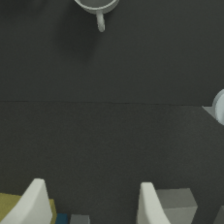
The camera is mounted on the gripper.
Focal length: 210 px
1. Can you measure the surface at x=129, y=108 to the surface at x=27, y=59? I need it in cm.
87.9 centimetres
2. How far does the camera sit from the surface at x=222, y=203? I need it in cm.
154.5 centimetres
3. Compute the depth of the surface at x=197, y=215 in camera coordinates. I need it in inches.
62.5 inches
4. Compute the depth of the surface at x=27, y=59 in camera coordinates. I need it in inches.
16.2 inches
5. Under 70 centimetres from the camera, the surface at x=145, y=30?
yes
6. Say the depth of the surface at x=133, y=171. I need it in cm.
140.0 centimetres
